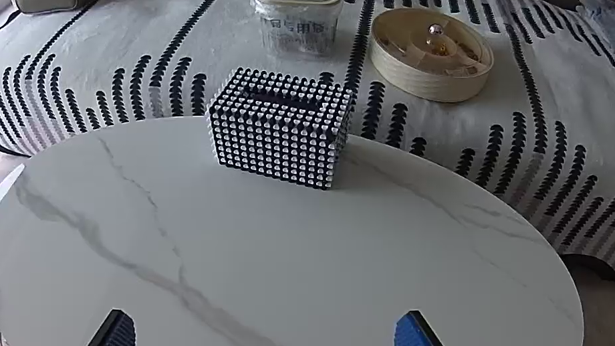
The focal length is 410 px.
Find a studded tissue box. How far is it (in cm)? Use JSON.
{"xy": [274, 125], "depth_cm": 53.5}
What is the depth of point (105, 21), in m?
0.916
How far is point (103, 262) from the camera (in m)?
0.539
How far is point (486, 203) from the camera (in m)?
0.563
